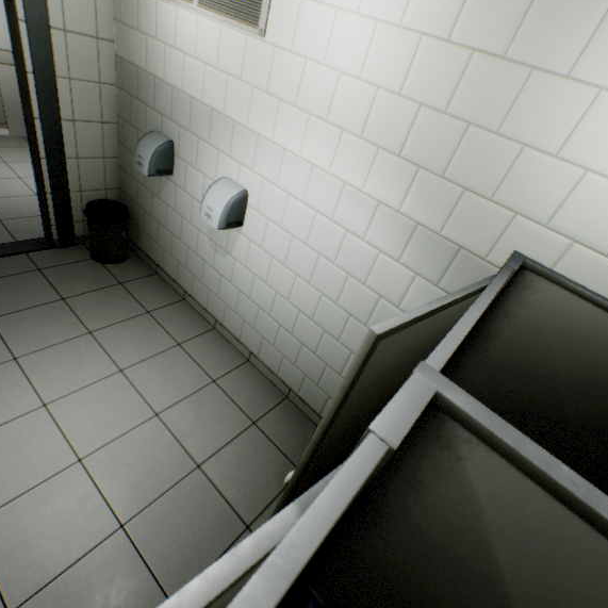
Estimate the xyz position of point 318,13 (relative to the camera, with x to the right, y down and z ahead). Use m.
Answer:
(0.08, -1.52, 1.73)

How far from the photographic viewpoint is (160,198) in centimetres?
328

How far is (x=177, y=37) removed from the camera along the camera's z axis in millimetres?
2442

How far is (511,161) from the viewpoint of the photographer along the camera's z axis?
1.41 meters

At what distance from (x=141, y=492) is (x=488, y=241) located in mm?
2425

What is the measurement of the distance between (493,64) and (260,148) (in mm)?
1431

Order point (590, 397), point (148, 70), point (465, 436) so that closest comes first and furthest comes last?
point (465, 436), point (590, 397), point (148, 70)

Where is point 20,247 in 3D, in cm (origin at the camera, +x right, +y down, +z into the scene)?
(-279, -57, 346)

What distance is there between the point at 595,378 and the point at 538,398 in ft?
0.83

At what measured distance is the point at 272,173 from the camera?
7.50 ft

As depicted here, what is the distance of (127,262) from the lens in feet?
12.4

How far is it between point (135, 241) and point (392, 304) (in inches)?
123

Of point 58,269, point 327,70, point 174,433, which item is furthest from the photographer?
point 58,269

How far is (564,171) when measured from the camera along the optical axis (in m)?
1.31

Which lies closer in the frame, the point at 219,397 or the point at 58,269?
the point at 219,397

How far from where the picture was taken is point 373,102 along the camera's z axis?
5.59 feet

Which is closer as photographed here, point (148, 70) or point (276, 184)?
point (276, 184)

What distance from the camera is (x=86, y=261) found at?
3610mm

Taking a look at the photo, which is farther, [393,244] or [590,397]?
[393,244]

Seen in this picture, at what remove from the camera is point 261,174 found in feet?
7.71

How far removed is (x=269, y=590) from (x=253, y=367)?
111 inches

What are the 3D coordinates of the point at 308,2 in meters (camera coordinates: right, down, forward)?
(0.02, -1.60, 1.75)

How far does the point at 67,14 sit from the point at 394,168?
290 centimetres
